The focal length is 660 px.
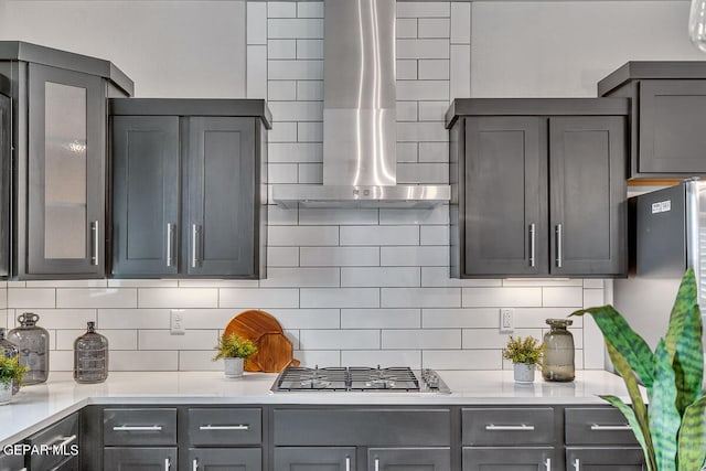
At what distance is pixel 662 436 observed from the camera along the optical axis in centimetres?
152

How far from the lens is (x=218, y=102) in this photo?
118 inches

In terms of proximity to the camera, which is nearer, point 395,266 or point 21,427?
point 21,427

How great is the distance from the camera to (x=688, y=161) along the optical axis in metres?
2.92

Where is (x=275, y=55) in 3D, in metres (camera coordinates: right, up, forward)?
(-0.40, 0.92, 3.36)

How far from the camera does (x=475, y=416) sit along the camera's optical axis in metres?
2.68

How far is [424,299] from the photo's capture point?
11.0 feet

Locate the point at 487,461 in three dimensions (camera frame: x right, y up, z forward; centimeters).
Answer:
(54, -92, 267)

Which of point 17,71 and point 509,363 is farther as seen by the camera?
point 509,363

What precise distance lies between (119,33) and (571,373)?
9.07 feet

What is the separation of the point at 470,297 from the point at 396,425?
0.91 m

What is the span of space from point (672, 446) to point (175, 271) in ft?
7.08

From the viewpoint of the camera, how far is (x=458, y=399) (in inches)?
106

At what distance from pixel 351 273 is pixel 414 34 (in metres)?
1.26

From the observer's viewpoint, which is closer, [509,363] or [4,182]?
[4,182]

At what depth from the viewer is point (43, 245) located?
2713mm

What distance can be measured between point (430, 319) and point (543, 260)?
0.65 metres

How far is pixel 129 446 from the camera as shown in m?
2.66

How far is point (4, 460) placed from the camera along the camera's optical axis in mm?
2012

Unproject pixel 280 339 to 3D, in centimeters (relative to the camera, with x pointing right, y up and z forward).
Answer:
(-36, -52, 329)

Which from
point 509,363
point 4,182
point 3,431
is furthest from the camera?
point 509,363

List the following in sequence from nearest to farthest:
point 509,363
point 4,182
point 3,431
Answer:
point 3,431
point 4,182
point 509,363

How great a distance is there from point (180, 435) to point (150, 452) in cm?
14
